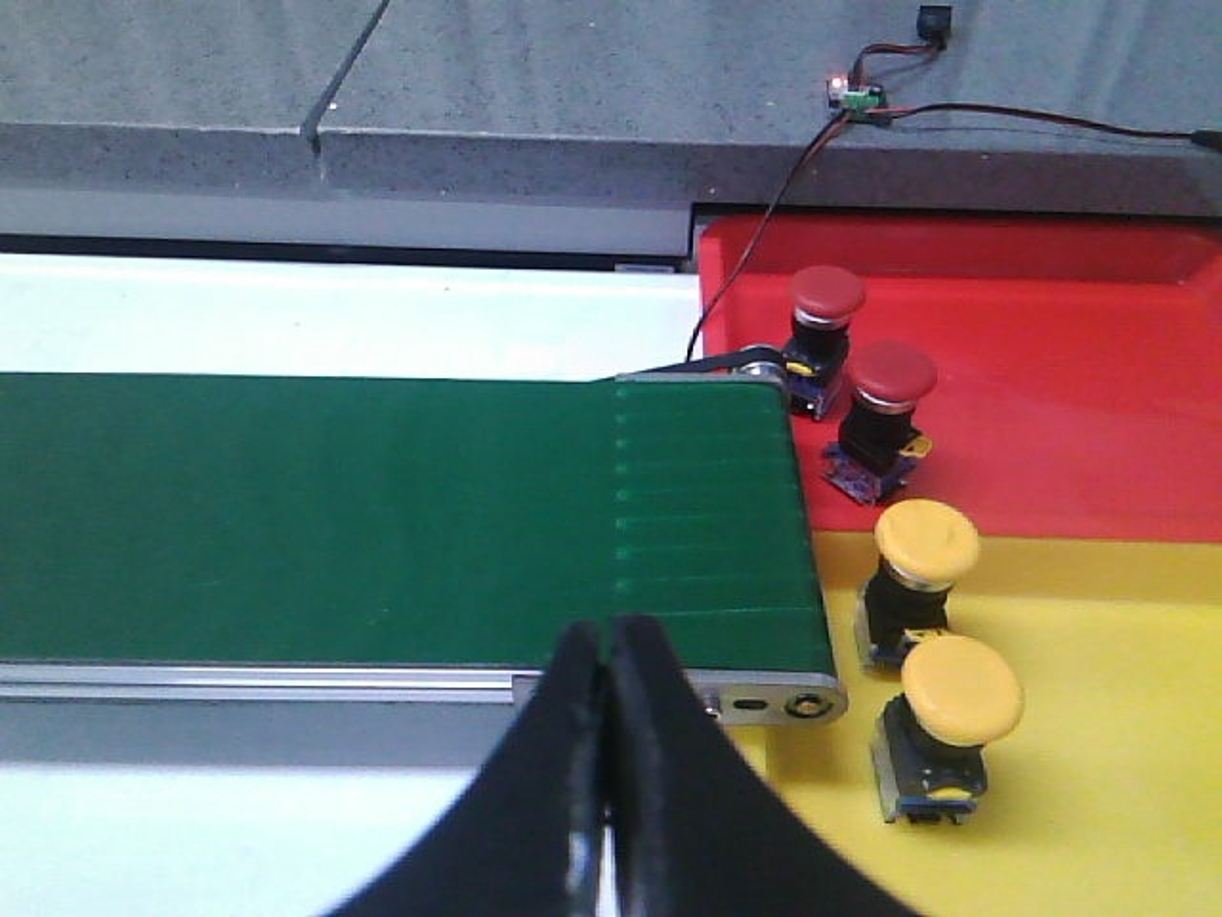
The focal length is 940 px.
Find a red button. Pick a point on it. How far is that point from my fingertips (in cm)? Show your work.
Where the fingertips would meet: pixel (628, 694), depth ≈ 11.7 cm
Red button: pixel (888, 371), depth ≈ 41.6 cm
Ahead = object depth - fingertip depth = 41.6 - 11.7 = 29.9 cm
Right of the fingertips ≈ 12.3 cm
Down from the fingertips ≈ -6.0 cm
Total distance = √(ahead² + right² + down²) = √(29.9² + 12.3² + (-6.0)²) = 32.9 cm
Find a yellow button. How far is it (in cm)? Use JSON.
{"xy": [965, 692], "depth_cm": 30.5}
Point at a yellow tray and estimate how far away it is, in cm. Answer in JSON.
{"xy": [1096, 820], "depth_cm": 35.1}
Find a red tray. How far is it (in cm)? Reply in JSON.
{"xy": [1072, 333], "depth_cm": 55.4}
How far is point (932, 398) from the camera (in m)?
0.517
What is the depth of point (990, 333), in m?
0.554
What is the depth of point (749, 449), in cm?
39.3
